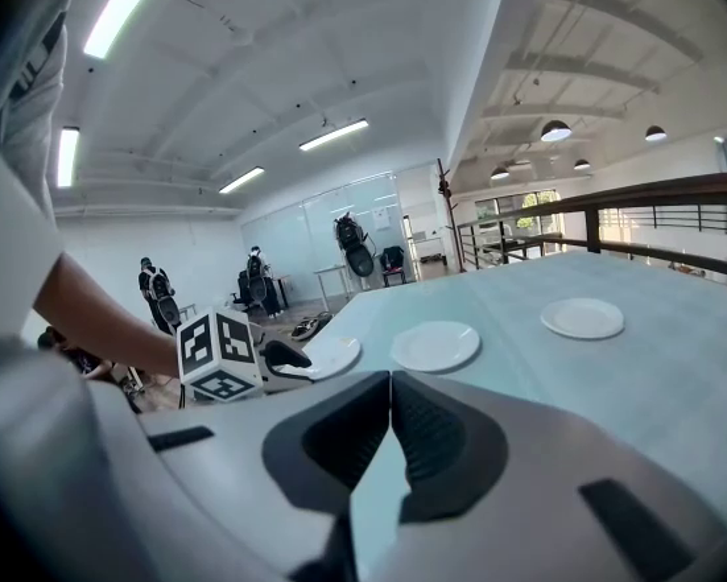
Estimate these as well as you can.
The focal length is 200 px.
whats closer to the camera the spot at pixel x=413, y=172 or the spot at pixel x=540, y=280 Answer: spot at pixel x=540, y=280
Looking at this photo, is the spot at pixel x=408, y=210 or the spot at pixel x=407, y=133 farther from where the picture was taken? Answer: spot at pixel x=408, y=210
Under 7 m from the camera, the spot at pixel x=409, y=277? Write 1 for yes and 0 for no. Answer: 1
